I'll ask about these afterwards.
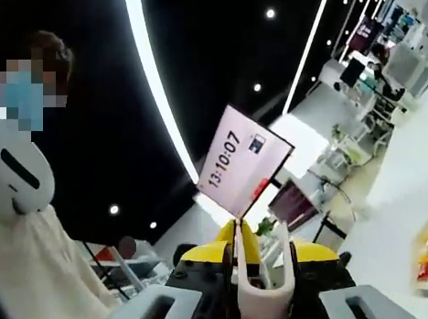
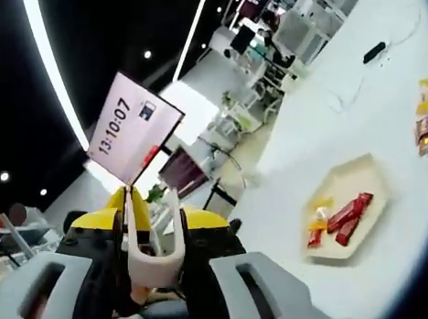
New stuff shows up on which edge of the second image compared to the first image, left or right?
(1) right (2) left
(1) right
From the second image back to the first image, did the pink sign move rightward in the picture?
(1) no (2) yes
(2) yes
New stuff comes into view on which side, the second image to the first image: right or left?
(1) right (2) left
(2) left
